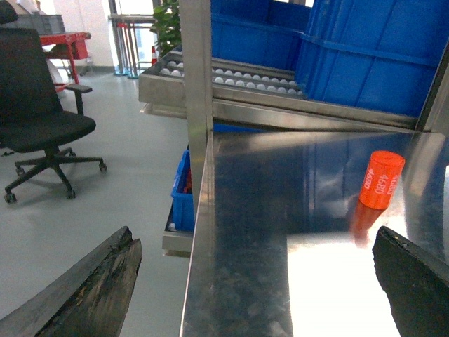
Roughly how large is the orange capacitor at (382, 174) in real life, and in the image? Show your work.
Real size ≈ 9.3 cm
Endpoints: (371, 208), (390, 152)
Size in pixels = √((390 - 371)² + (208 - 152)²) = 59 px
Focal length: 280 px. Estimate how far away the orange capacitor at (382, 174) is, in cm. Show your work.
Distance = focal length × real size / size in pixels = 280 × 9.3 / 59 = 44.1 cm
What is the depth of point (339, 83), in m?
0.784
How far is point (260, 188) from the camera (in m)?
0.505
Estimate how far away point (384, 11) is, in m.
0.690
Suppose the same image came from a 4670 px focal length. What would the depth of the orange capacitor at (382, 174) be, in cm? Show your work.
Distance = focal length × real size / size in pixels = 4670 × 9.3 / 59 = 736.1 cm
